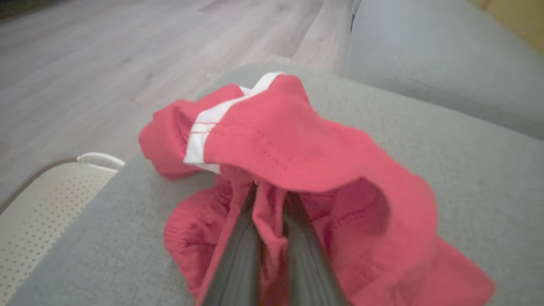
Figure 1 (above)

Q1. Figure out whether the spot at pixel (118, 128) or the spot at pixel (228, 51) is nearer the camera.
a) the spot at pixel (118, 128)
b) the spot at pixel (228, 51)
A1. a

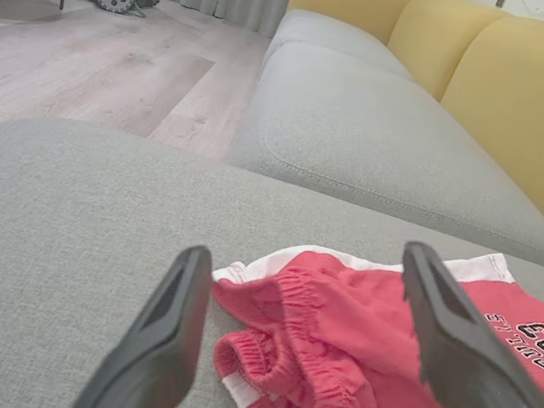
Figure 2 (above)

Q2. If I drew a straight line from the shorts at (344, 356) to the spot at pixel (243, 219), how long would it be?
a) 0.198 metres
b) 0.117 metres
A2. a

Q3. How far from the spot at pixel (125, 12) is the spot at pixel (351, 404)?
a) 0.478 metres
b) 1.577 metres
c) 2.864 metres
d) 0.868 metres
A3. c

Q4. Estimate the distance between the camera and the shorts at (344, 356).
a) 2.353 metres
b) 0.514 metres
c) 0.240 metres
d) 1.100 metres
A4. c

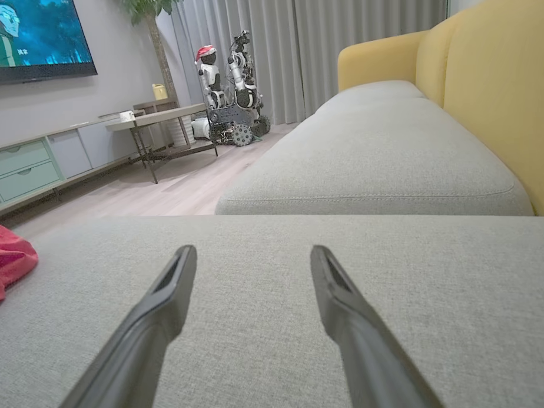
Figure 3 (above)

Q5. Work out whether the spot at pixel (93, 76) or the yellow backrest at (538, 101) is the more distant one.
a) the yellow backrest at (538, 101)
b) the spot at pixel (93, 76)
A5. b

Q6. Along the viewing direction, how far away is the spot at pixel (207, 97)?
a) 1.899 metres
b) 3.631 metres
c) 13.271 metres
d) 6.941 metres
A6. b

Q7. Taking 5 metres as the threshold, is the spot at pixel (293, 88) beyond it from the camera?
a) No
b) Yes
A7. a

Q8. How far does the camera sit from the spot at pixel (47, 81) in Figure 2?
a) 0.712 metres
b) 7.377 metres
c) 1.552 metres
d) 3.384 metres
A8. c

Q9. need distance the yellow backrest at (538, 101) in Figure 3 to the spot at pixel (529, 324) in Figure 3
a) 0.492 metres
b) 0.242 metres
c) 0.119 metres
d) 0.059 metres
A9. a

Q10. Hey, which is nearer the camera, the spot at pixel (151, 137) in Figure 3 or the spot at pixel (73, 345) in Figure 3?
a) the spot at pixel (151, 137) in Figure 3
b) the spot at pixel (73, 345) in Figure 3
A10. b

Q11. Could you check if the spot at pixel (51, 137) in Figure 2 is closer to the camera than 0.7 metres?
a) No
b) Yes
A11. b

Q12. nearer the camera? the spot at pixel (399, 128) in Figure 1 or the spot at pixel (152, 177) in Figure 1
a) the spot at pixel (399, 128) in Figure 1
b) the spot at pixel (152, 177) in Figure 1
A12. b

